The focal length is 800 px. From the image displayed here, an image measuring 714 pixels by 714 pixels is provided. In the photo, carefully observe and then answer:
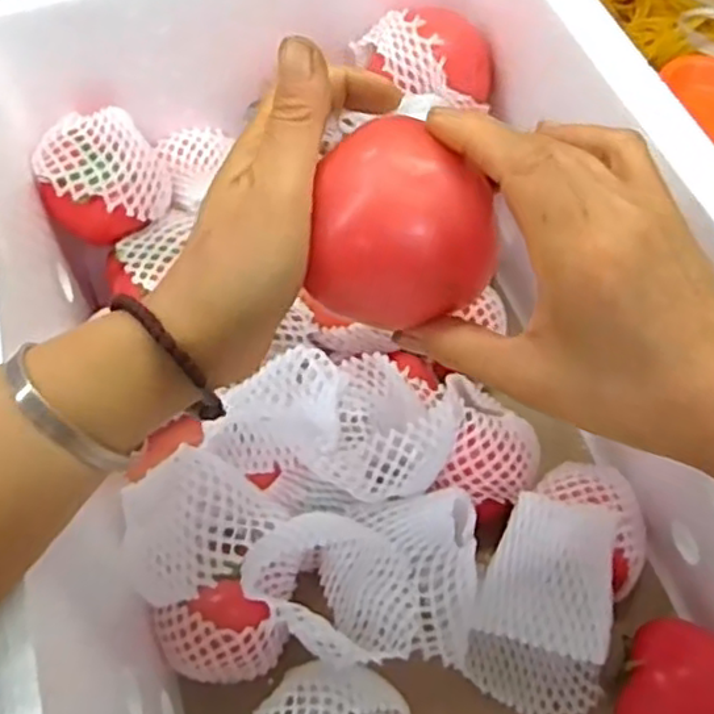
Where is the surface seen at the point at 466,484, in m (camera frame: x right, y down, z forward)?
(0.065, 0.076, 0.480)

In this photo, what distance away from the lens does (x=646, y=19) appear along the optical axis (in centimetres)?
72.7

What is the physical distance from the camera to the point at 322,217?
279mm

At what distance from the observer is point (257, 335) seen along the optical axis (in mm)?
286

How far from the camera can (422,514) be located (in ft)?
1.44

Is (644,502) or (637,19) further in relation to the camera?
(637,19)

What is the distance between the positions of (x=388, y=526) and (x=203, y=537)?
102 millimetres

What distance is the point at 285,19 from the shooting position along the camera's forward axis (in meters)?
0.51

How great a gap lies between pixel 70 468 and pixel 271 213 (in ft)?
0.36

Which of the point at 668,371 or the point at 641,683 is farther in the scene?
the point at 641,683

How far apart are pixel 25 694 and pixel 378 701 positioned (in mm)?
221

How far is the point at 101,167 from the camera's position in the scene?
484 mm

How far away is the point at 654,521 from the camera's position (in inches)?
19.35

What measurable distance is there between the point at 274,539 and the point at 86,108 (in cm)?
30.0

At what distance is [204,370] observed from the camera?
0.895ft

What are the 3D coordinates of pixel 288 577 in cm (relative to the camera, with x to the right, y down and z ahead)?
(-3.8, 12.3, 44.6)

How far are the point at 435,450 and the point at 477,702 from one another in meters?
0.15

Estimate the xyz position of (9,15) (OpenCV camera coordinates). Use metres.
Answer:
(-0.195, -0.192, 0.447)

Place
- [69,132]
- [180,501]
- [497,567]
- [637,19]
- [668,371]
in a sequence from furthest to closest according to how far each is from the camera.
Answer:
[637,19], [69,132], [497,567], [180,501], [668,371]

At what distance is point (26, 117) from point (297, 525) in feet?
0.96

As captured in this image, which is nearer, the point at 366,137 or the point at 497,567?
the point at 366,137

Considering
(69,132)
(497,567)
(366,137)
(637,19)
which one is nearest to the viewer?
(366,137)

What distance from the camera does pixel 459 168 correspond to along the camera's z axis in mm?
277
